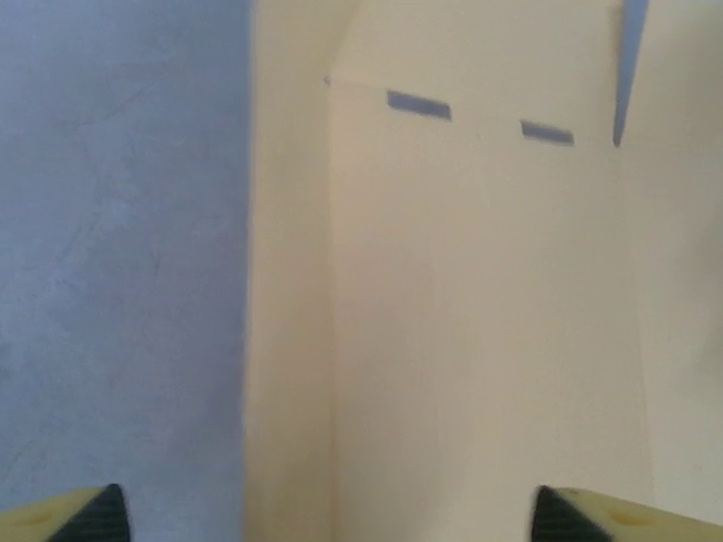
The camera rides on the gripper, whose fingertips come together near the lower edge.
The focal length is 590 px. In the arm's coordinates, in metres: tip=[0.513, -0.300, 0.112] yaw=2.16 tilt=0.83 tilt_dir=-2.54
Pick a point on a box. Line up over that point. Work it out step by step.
Box: at (484, 356)
Going straight down, the gripper lands at: (331, 523)
Gap right in the picture ~ 0.047 m
Gap up in the picture ~ 0.048 m
Picture right, in the arm's axes = (cos(yaw), sin(yaw)) = (cos(2.16), sin(2.16)) = (-0.556, 0.831)
Picture up, in the arm's axes = (-sin(yaw), cos(yaw)) = (-0.831, -0.556)
Move = gap right * picture right + gap up * picture up = 0.047 * (-0.556, 0.831) + 0.048 * (-0.831, -0.556) = (-0.066, 0.012) m
Target = tip + move = (0.513, -0.300) + (-0.066, 0.012) = (0.447, -0.288) m
Length of the move = sqrt((-0.066)**2 + 0.012**2) = 0.067 m
Lined up to begin with (within 0.02 m)? 0.067 >= 0.02, so no
